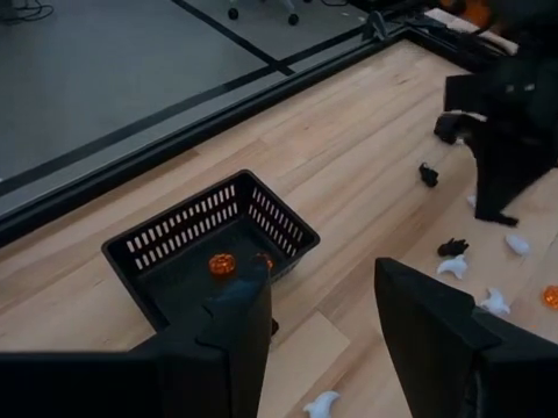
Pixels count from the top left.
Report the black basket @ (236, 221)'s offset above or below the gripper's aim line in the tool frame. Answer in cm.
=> down 9.3 centimeters
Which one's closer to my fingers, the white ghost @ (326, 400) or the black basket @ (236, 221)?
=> the white ghost
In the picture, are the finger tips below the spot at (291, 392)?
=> no
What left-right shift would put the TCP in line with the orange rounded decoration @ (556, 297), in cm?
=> right 25.9 centimeters
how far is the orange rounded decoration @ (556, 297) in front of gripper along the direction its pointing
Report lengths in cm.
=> 23.9 centimeters
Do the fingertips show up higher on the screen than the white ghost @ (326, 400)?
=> yes
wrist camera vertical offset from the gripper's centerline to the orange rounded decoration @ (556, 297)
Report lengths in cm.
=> down 16.1 centimeters
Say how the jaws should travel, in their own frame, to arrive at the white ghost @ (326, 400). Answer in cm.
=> right 1.3 centimeters, down 18.9 centimeters, forward 13.5 centimeters
